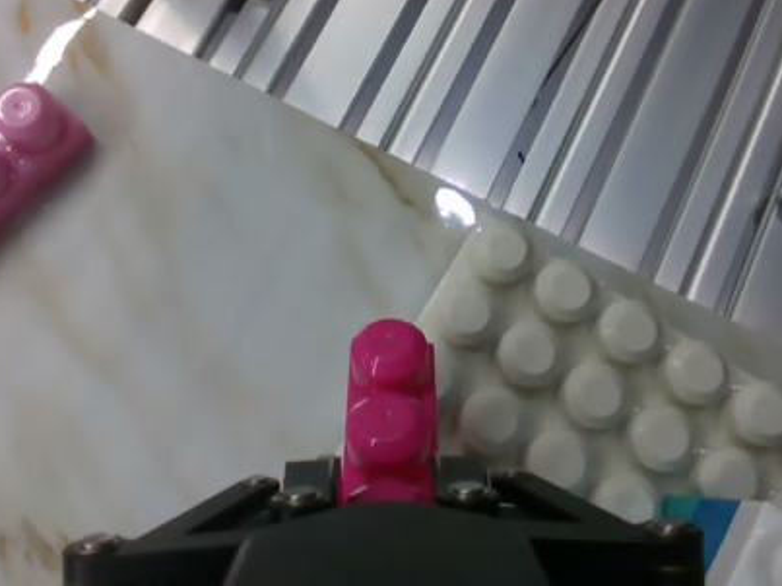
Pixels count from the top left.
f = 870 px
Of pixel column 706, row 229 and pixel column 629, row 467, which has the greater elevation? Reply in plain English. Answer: Pixel column 629, row 467 is higher.
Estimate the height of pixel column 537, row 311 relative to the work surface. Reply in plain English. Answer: Its height is 3.4 centimeters.
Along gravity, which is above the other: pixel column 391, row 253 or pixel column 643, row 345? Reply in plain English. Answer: Pixel column 643, row 345 is higher.
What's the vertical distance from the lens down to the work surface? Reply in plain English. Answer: The camera is at 39.8 centimeters.
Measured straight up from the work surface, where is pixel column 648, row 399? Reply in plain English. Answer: It's 3.3 centimeters up.
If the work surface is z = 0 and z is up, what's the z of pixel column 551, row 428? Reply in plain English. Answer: Its height is 3.4 centimeters.
